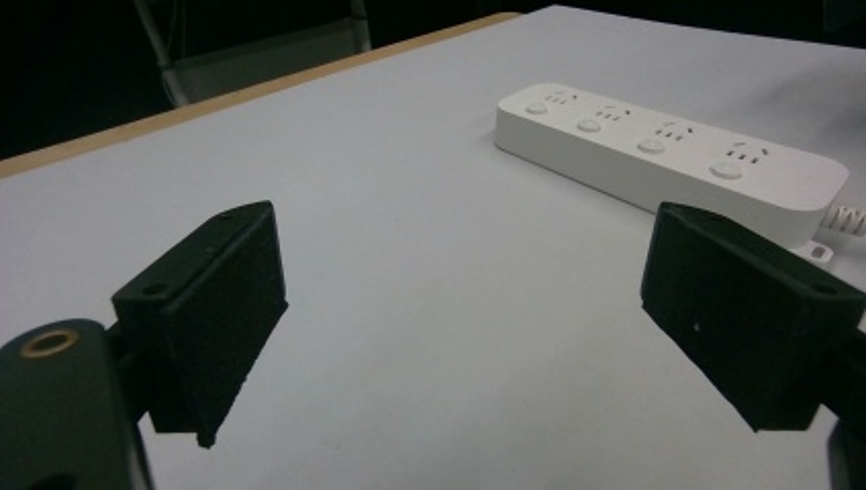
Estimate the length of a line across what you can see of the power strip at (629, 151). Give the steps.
Real size ~ 19.8 cm
Edges: (498, 111), (827, 211)
Size in the image = sqrt((827 - 498)**2 + (211 - 111)**2) = 344 px
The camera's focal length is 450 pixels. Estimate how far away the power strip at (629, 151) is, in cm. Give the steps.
Depth = focal length * real size / size in the image = 450 * 19.8 / 344 = 25.9 cm
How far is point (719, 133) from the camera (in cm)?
27.5
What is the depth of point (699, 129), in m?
0.281
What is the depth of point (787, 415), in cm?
7.3
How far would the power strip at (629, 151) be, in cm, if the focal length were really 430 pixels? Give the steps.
Depth = focal length * real size / size in the image = 430 * 19.8 / 344 = 24.8 cm
